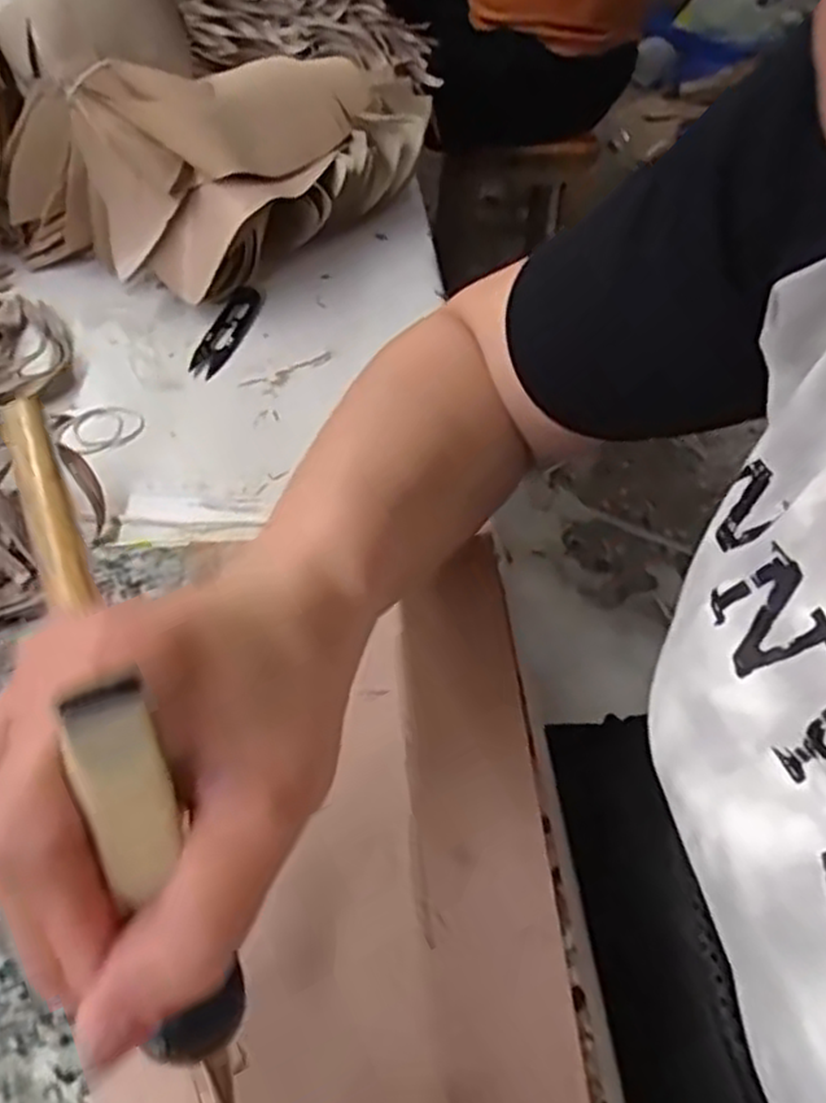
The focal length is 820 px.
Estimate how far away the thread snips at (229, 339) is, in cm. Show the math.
Edge pixels: (254, 287), (196, 377)
Real size ≈ 7.6 cm
Apparent size = √((254 − 196)² + (377 − 287)²) = 107 px
Distance from the camera = focal length × real size ÷ apparent size = 820 × 7.6 ÷ 107 = 58.2 cm
